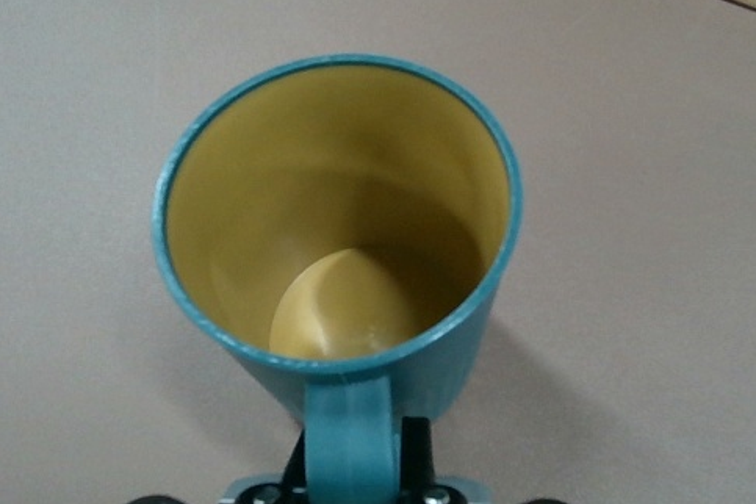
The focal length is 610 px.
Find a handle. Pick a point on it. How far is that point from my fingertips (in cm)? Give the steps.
Where the fingertips would meet: at (366, 477), depth ≈ 16.4 cm
Handle: at (352, 453), depth ≈ 11.7 cm
Forward = object depth - fingertip depth = 11.7 - 16.4 = -4.7 cm
Right of the fingertips ≈ 0.0 cm
Down from the fingertips ≈ -2.3 cm
Total distance = √(forward² + right² + down²) = √((-4.7)² + 0.0² + (-2.3)²) = 5.2 cm
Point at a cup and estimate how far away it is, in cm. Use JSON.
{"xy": [338, 208], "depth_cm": 20.0}
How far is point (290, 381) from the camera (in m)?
0.12
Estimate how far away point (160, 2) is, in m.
0.33
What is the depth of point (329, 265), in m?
0.22
